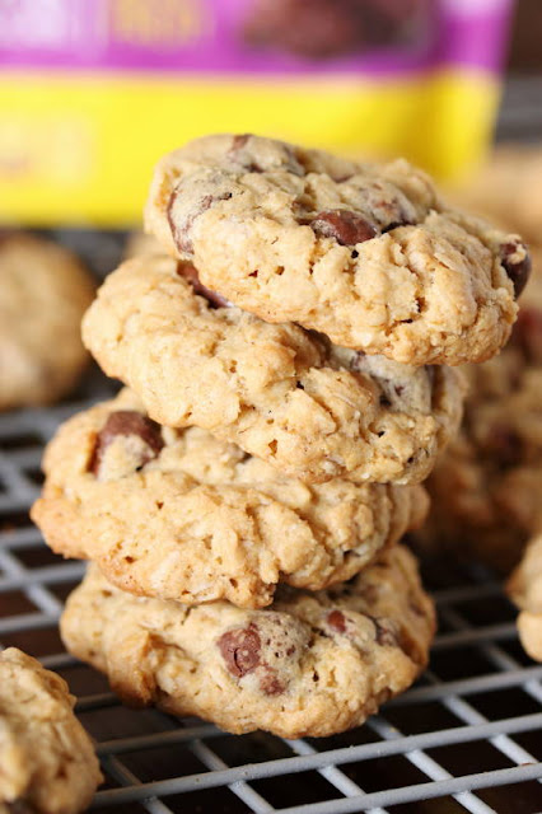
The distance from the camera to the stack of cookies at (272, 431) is 25.8 centimetres.
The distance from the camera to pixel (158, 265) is 28.3 centimetres.
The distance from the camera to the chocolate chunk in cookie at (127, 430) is 27.7 centimetres.
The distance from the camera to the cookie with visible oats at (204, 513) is 26.3 centimetres.
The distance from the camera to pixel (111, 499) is 27.0 centimetres.
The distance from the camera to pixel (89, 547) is 26.9 centimetres.
